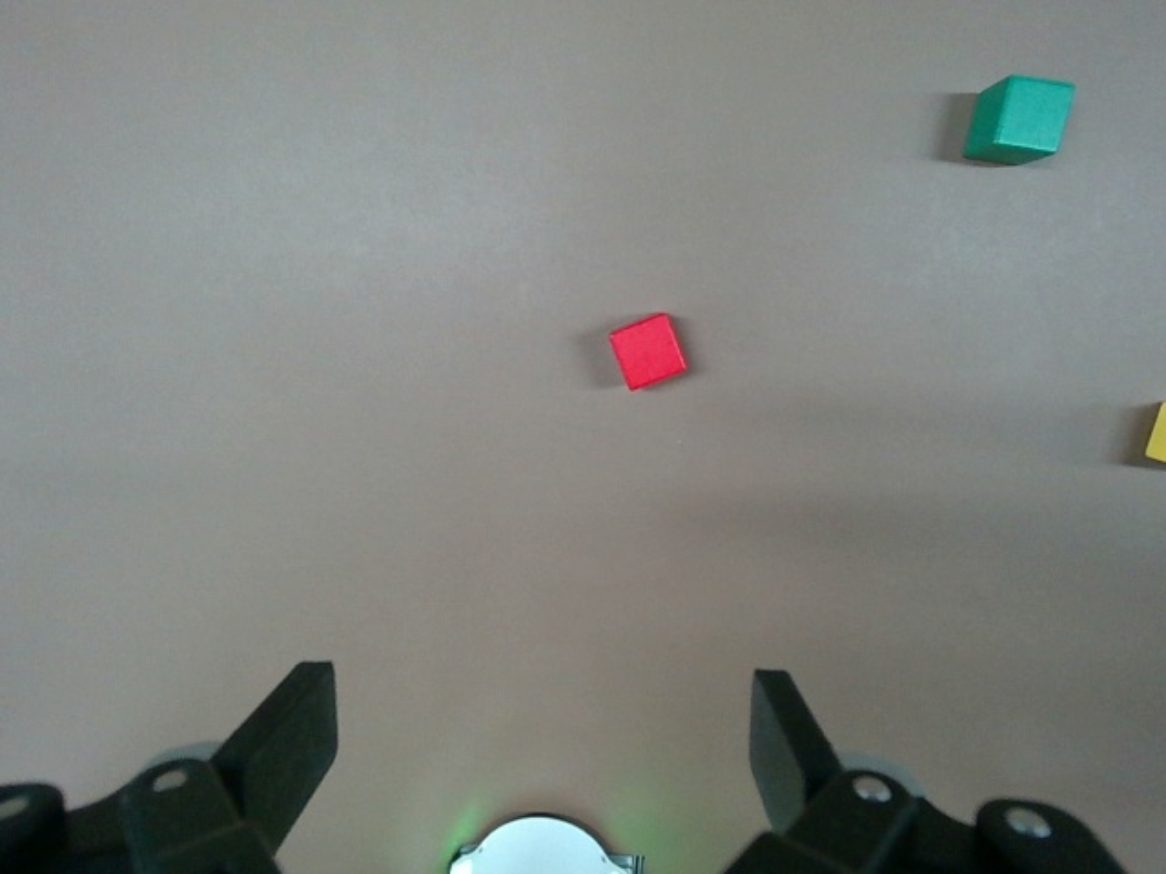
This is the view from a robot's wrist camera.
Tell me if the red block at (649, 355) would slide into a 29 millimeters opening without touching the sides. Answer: No
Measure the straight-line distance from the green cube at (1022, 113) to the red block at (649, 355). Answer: Around 33.0 centimeters
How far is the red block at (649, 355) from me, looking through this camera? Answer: Around 57.1 centimeters
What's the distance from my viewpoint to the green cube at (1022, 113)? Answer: Around 52.1 centimeters
